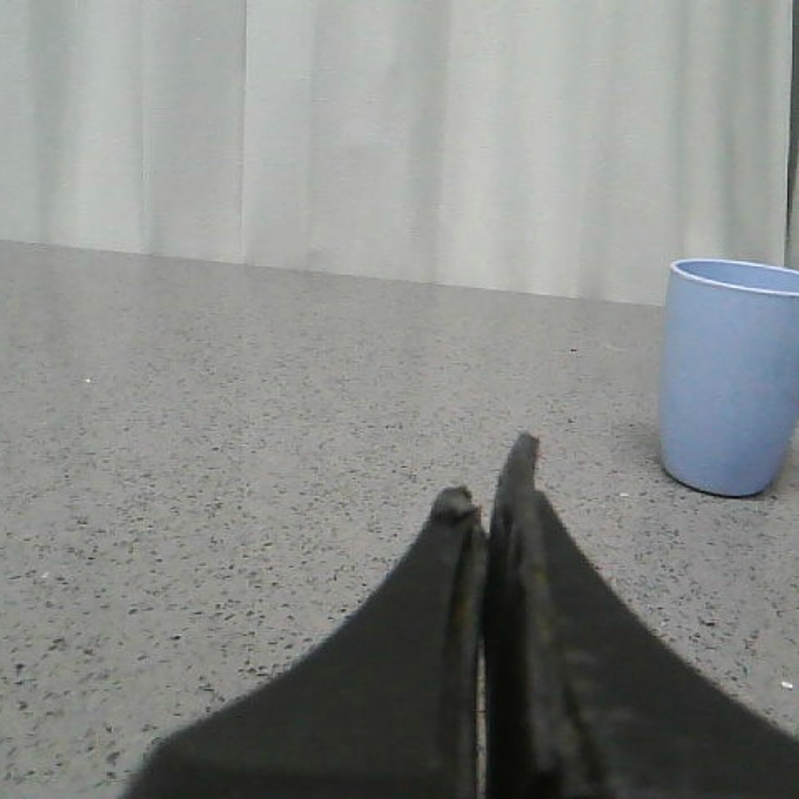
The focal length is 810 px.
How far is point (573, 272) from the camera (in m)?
0.80
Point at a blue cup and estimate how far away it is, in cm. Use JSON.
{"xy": [744, 375], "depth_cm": 37.2}
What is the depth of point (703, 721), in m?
0.07
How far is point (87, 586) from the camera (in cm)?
28.3
